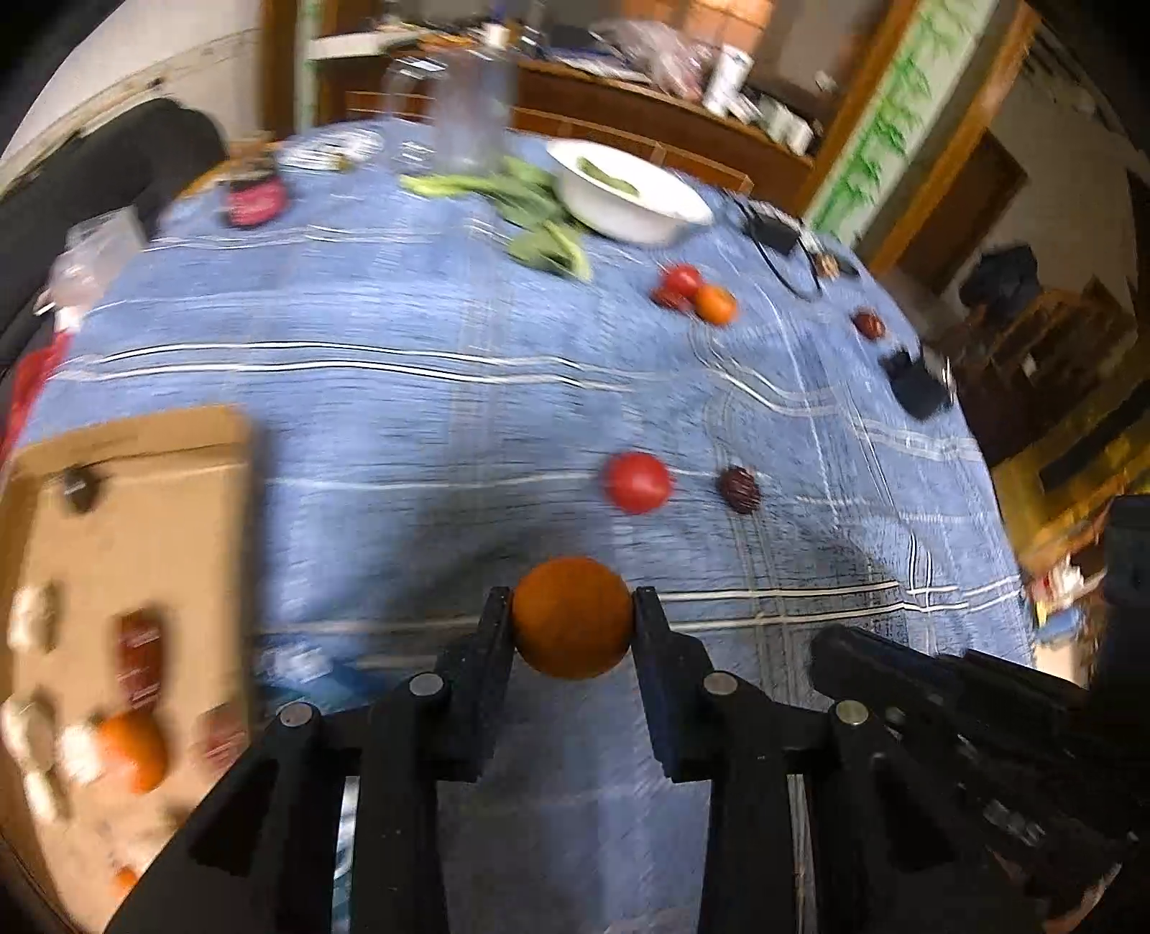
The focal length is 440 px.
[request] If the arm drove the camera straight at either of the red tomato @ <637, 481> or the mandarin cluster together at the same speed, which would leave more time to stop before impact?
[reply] the mandarin cluster together
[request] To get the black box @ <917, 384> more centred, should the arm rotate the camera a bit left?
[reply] no
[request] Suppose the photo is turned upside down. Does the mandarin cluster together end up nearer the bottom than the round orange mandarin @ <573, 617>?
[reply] yes
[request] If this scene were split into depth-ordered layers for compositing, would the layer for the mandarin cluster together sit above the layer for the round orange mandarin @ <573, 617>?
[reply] no
